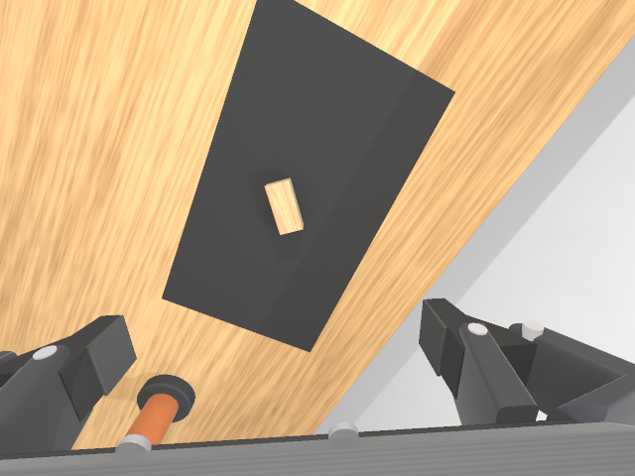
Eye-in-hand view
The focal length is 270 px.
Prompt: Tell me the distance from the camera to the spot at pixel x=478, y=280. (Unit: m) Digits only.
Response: 0.681

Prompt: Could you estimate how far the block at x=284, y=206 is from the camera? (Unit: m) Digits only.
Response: 0.346

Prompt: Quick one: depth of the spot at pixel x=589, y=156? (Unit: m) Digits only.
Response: 0.577

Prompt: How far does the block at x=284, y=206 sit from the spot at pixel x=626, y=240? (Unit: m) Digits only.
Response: 0.558

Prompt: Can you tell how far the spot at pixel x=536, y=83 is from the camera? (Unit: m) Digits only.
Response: 0.327

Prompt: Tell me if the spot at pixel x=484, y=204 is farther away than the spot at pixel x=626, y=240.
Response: Nope

